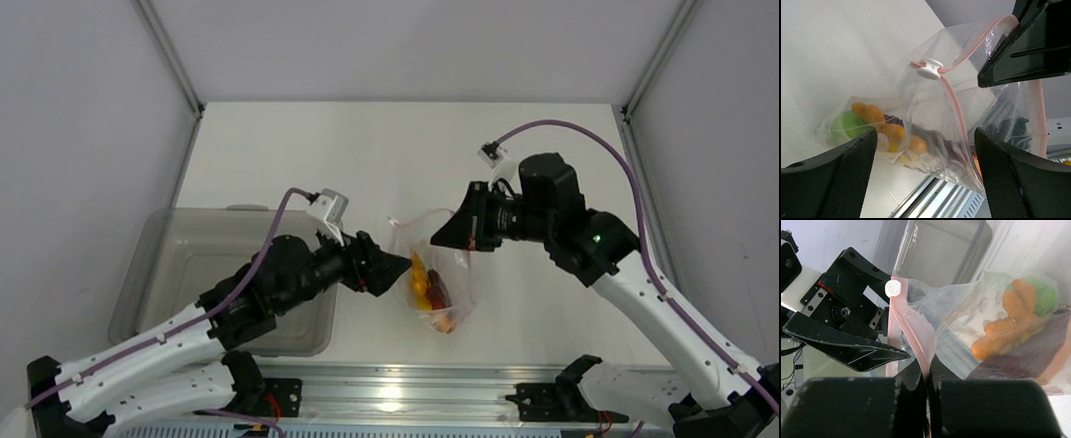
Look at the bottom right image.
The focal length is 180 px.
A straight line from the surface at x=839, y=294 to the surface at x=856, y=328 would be 46 mm long.
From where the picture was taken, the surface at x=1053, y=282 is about 308 mm away.
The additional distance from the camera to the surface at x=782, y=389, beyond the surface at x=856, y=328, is 415 mm.
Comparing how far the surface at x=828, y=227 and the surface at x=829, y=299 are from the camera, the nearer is the surface at x=829, y=299.
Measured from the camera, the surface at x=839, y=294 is 211 mm away.
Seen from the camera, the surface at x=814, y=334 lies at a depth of 160 mm.
